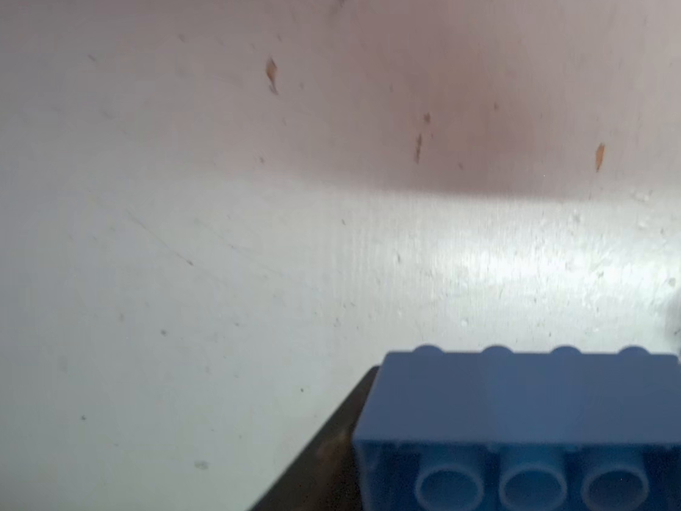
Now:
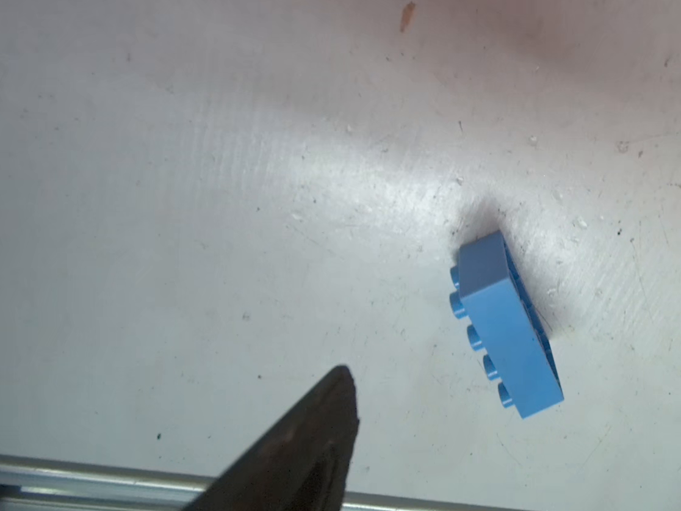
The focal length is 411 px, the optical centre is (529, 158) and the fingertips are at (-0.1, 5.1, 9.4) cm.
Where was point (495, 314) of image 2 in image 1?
out of view
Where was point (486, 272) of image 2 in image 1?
out of view
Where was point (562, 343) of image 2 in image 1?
out of view
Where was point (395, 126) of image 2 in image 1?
[606, 251]
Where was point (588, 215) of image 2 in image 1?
out of view
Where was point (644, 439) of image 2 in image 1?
out of view
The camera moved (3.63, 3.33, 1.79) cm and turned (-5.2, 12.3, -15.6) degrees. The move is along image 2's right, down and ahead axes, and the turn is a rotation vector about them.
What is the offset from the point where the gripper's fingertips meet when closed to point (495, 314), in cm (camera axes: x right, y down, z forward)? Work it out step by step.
Match in image 1: out of view, so can't triangulate
Depth ≈ 14.9 cm
Right of the camera ≈ -1.3 cm
Down from the camera ≈ 5.3 cm
Offset = (right, down, depth) - fingertips = (-1.3, 5.3, 14.9) - (-0.1, 5.1, 9.4) = (-1.2, 0.2, 5.5) cm
Between the fingers? no
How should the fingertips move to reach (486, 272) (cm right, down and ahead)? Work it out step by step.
Match in image 1: out of view, so can't triangulate
Depth ≈ 15.1 cm
Right of the camera ≈ -1.6 cm
Down from the camera ≈ 3.9 cm
Offset = (right, down, depth) - fingertips = (-1.6, 3.9, 15.1) - (-0.1, 5.1, 9.4) = (-1.5, -1.2, 5.7) cm
Between the fingers? no
